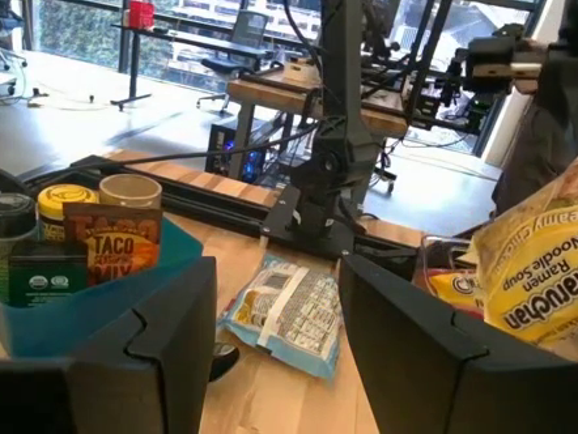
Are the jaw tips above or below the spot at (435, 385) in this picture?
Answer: Above
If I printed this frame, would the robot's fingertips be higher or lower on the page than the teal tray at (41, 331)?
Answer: Higher
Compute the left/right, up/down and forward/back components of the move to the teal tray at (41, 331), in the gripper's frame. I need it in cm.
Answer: Left 16.5 cm; down 14.4 cm; forward 16.9 cm
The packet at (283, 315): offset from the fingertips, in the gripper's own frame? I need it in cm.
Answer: Right 2.3 cm; down 17.5 cm; forward 23.4 cm
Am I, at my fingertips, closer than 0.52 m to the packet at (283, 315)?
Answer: Yes
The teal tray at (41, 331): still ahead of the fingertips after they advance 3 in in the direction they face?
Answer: Yes
